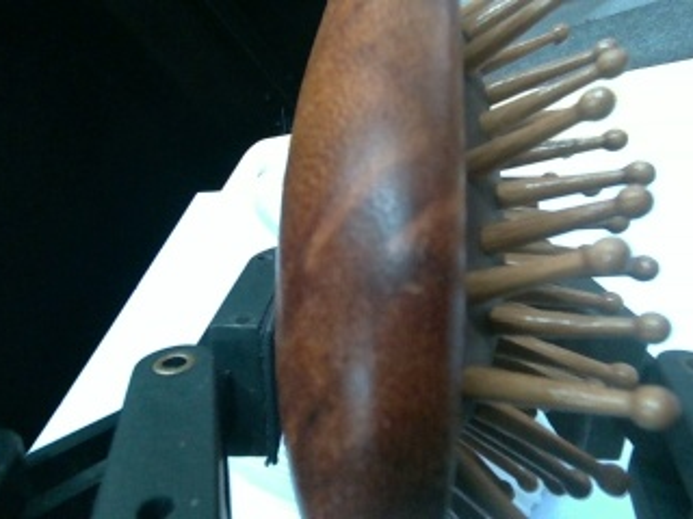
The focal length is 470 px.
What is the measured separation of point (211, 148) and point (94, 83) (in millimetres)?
332

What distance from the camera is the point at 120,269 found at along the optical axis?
1.18m

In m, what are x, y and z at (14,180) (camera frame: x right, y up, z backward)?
(-0.690, 0.164, -0.992)

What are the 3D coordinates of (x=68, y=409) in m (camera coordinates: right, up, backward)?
(-0.247, -0.134, -0.423)

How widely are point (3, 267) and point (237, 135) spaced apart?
67.4 cm

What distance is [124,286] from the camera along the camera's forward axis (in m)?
1.20

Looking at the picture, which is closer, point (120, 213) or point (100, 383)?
point (100, 383)

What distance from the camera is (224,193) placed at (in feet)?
1.66

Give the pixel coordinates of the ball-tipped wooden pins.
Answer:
[555, 269]

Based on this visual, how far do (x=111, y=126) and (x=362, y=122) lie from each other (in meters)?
1.24

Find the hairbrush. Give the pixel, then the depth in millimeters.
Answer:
[373,269], 51 millimeters

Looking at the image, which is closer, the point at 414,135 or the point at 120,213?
the point at 414,135

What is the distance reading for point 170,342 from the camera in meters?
0.40

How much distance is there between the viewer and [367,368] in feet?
0.17

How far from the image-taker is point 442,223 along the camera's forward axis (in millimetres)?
51

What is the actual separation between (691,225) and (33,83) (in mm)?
1175

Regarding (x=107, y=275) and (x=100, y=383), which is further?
(x=107, y=275)

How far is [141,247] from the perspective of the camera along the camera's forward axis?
1.22 metres

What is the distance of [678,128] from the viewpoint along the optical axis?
26.1 centimetres
